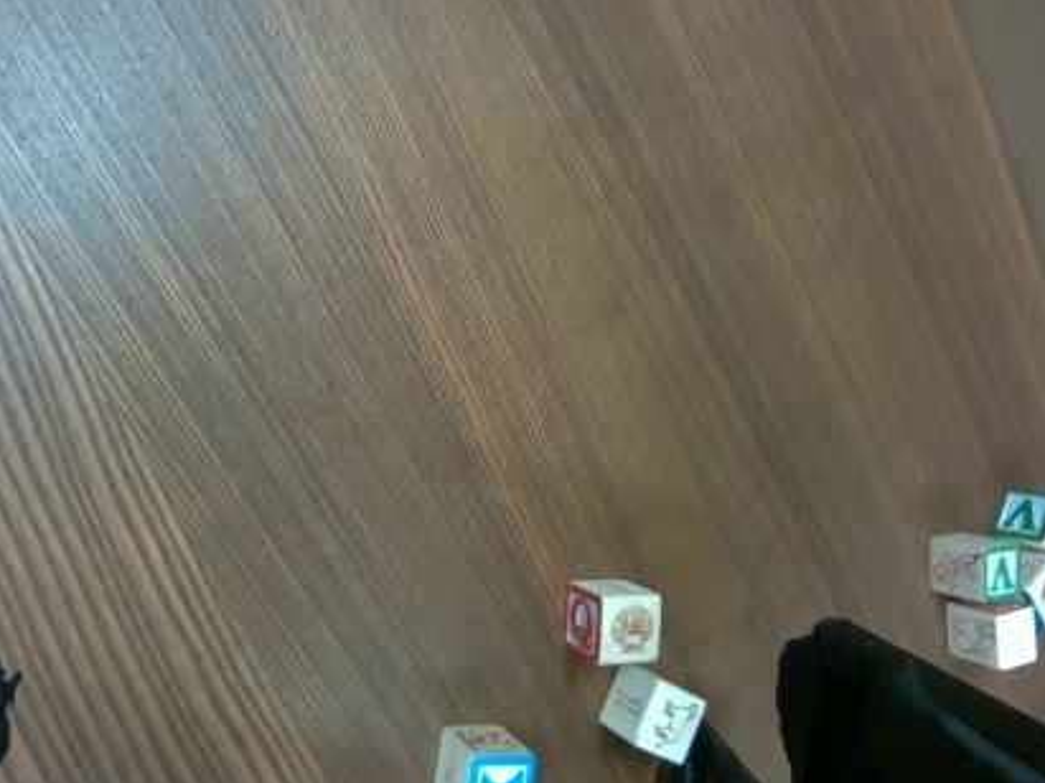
the blue-faced cube near (486,776) camera distance (inches): 12.9
the horse cube near (649,710) aperture needed (inches): 1.6
which farther the horse cube near (649,710) vs the pale cube near (990,629): pale cube
